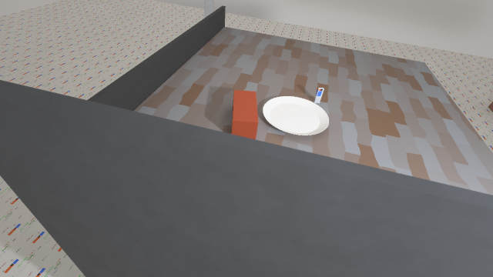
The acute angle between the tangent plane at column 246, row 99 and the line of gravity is 90°.
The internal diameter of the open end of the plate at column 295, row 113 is 221 mm.
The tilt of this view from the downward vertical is 49°.
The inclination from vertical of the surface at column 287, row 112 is 90°.
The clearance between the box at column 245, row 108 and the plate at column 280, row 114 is 28 mm.
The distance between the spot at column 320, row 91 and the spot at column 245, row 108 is 319 mm.
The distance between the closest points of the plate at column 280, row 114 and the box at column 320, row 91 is 24 mm.
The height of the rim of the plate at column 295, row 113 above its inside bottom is 14 mm.
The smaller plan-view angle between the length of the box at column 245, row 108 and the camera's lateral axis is 89°.
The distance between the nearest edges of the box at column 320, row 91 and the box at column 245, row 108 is 238 mm.
